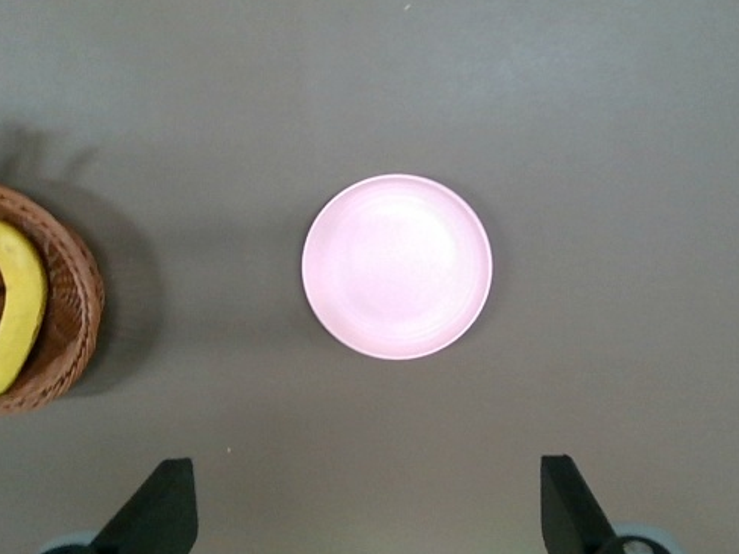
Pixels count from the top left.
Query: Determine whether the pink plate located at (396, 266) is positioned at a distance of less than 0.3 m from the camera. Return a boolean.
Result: false
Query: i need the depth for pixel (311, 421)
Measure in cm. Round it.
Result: Roughly 69 cm from the viewpoint.
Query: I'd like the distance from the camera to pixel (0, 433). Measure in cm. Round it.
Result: Depth: 72 cm.
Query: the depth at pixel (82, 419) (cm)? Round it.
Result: The camera is 71 cm from pixel (82, 419).
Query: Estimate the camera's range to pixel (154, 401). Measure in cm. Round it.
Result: Estimated at 70 cm.
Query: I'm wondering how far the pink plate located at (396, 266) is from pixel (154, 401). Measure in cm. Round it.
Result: I get 33 cm.
